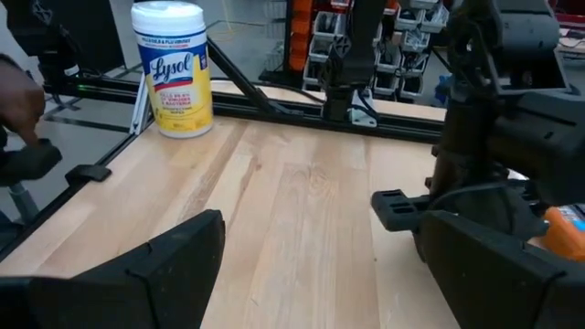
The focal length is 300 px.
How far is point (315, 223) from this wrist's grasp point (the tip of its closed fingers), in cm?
30.1

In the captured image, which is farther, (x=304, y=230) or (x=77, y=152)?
(x=77, y=152)

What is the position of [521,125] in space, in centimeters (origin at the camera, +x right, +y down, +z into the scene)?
(17.7, -3.2, 22.8)

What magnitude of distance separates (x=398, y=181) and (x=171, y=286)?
0.467 metres

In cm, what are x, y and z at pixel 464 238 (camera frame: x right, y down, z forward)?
(4.6, 2.0, 8.0)

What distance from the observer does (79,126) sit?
21.62 inches

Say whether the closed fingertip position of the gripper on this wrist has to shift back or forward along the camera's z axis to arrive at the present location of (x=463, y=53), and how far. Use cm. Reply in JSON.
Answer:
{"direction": "forward", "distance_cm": 14.3}

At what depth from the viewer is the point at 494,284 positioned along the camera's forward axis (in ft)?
0.231

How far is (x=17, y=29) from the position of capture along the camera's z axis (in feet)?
1.829

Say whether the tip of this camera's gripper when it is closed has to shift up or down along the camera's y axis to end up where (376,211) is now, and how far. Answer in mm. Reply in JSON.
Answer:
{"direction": "down", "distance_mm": 33}

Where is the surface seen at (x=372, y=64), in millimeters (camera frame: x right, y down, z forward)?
(137, -178, 514)

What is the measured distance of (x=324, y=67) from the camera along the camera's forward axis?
562mm

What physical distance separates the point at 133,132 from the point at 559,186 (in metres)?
0.594

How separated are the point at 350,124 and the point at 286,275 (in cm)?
34.9

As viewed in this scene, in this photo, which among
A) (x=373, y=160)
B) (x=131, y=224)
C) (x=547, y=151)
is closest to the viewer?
(x=547, y=151)

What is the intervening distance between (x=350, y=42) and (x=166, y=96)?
1.035 feet

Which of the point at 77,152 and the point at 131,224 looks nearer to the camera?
the point at 131,224

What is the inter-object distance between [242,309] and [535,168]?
0.286 metres

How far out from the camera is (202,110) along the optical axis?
529 millimetres

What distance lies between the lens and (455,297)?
0.085m

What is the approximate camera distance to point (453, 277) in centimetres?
8.5

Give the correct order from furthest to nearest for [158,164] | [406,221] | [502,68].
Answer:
[158,164]
[406,221]
[502,68]

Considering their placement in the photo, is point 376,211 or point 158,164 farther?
point 158,164

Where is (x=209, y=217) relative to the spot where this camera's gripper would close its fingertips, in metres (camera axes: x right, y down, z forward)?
(-0.037, -0.003, -0.017)

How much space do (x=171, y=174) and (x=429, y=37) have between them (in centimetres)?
195.2

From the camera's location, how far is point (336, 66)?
0.523 metres

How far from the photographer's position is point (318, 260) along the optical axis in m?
0.357
